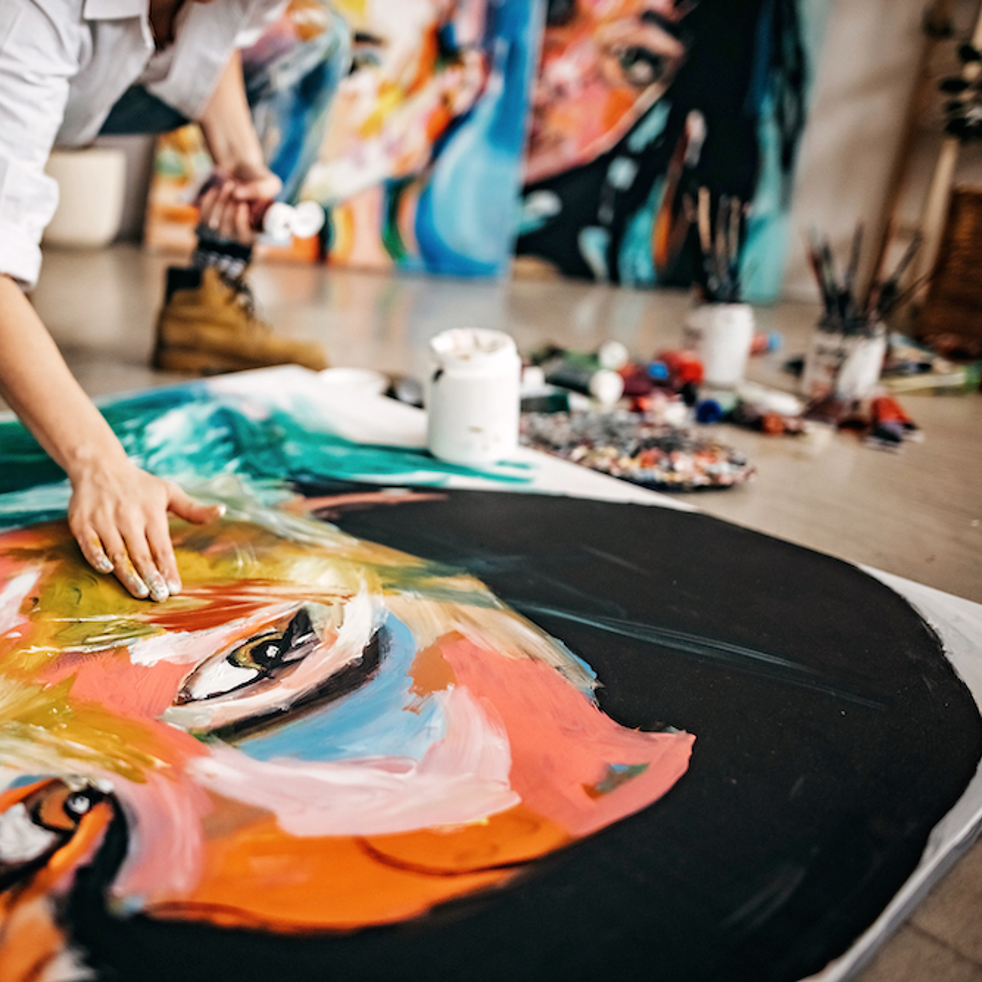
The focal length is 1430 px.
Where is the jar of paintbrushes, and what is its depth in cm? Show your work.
Pixel: (719, 292)
Edges: (707, 189), (723, 387)
Size in the image = √((723 - 707)² + (387 - 189)²) = 199 px
Real size ≈ 28.2 cm
Depth = focal length · real size / size in the image = 1430 · 28.2 / 199 = 202.6 cm
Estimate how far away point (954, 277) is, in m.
2.383
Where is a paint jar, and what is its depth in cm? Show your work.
Pixel: (473, 396)
Edges: (470, 465), (477, 327)
Size in the image = √((477 - 470)² + (465 - 327)²) = 138 px
Real size ≈ 15.1 cm
Depth = focal length · real size / size in the image = 1430 · 15.1 / 138 = 156.5 cm
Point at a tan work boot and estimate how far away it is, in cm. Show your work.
Pixel: (220, 329)
Edges: (162, 309), (326, 365)
Size in the image = √((326 - 162)² + (365 - 309)²) = 173 px
Real size ≈ 24.5 cm
Depth = focal length · real size / size in the image = 1430 · 24.5 / 173 = 202.5 cm
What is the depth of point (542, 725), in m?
1.128
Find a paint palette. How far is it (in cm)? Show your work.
Pixel: (639, 451)
Edges: (521, 424), (754, 471)
Size in the image = √((754 - 521)² + (471 - 424)²) = 238 px
Real size ≈ 28.1 cm
Depth = focal length · real size / size in the image = 1430 · 28.1 / 238 = 168.8 cm
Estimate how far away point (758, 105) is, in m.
2.673
